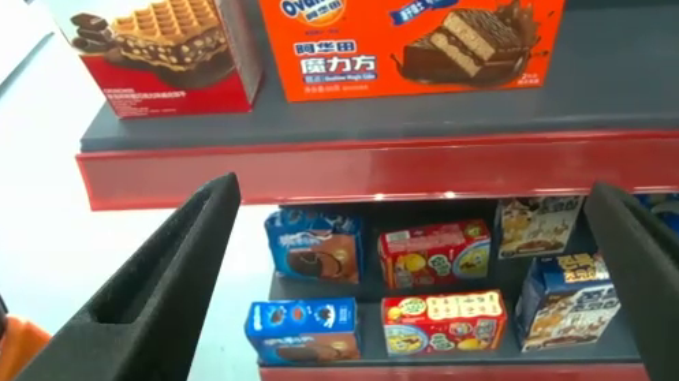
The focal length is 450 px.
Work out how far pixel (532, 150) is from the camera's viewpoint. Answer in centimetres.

Maybe 25.7 centimetres.

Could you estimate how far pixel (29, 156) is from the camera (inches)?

Estimated at 64.7 inches.

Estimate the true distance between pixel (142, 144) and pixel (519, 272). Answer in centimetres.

It's about 51.3 centimetres.

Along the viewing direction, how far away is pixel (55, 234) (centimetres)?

The depth is 140.4 centimetres.

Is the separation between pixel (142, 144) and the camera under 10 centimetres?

no

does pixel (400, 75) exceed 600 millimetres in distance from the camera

no

